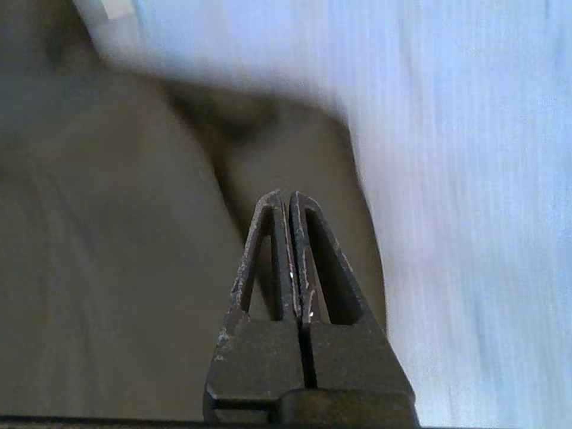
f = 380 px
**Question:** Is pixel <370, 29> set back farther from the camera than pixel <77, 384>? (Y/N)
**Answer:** Y

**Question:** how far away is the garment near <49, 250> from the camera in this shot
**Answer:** Roughly 21.0 cm

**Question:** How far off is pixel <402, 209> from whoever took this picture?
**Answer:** Roughly 25.5 cm

